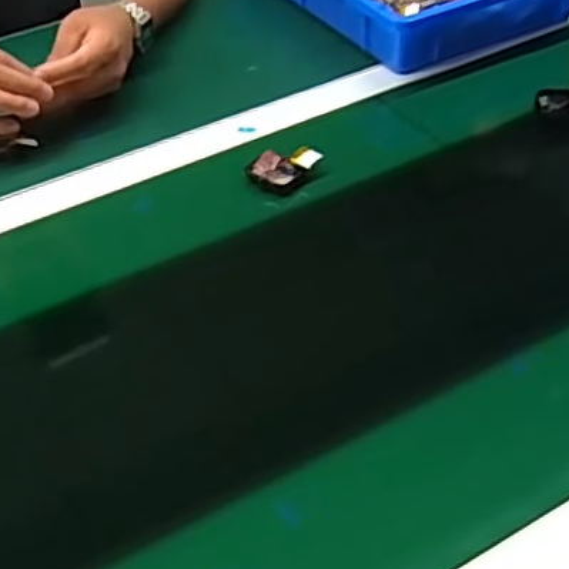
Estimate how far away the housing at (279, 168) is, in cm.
66.8
